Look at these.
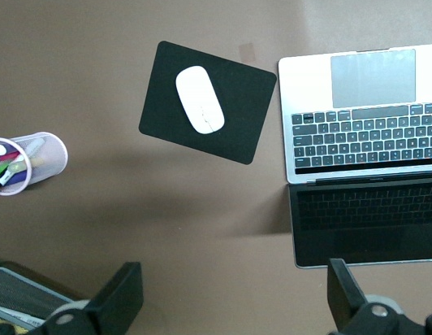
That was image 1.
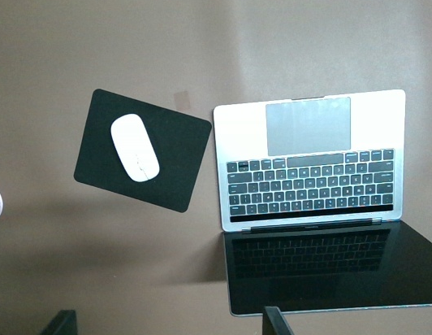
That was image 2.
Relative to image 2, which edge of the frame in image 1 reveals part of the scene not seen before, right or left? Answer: left
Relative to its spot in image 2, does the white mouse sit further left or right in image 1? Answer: right
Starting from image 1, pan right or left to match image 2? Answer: right
